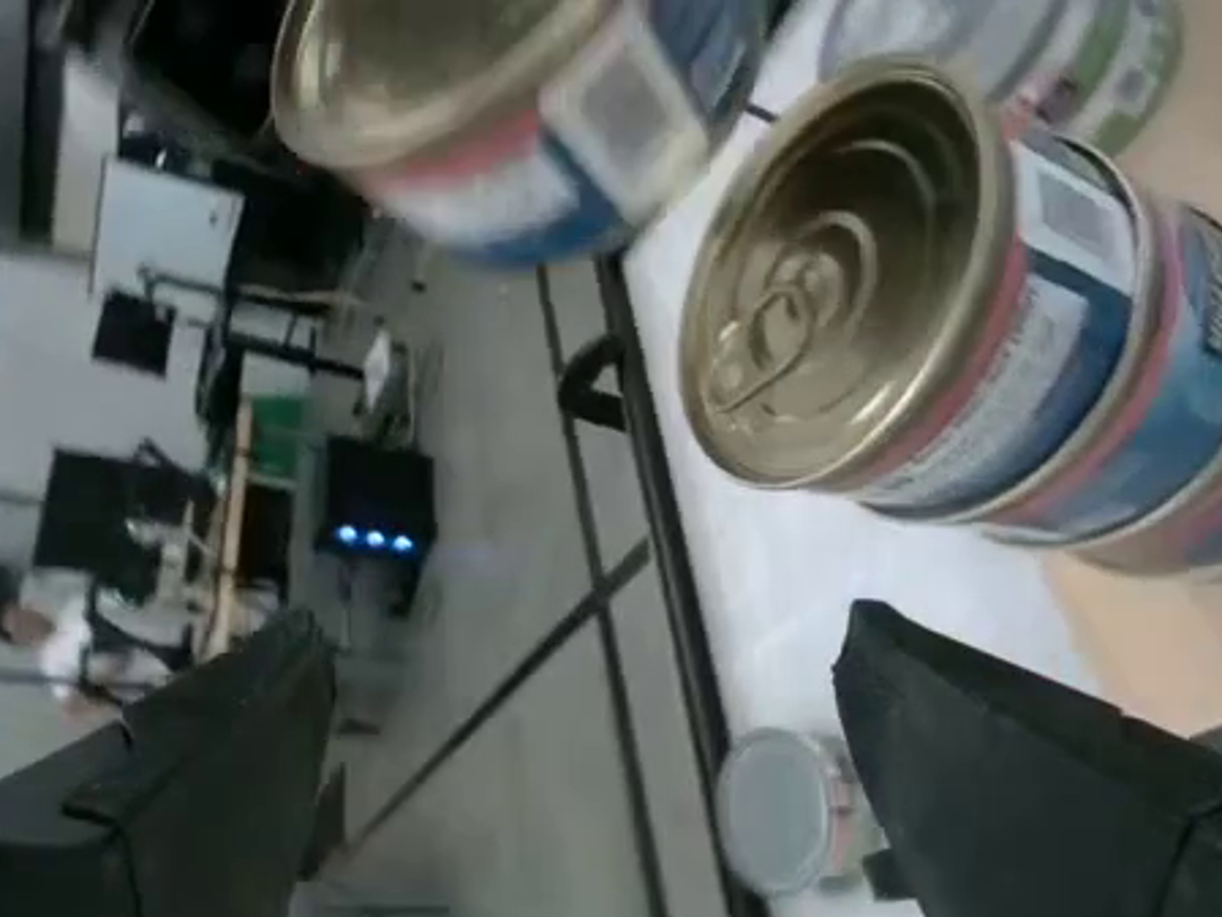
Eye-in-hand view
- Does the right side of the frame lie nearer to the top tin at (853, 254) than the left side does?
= yes
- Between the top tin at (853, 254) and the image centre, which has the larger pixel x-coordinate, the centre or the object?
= the object
